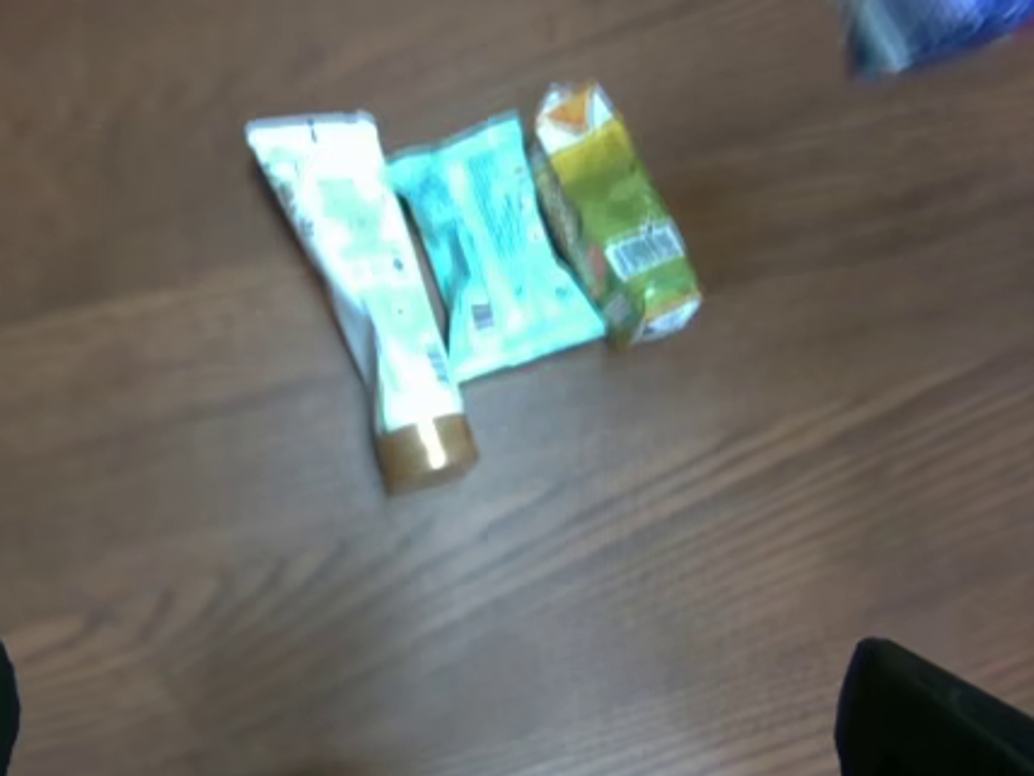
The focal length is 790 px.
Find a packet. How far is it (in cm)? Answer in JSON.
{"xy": [520, 313], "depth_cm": 41.7}
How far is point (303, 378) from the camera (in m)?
0.431
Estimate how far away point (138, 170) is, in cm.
45.1
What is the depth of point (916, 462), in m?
0.434
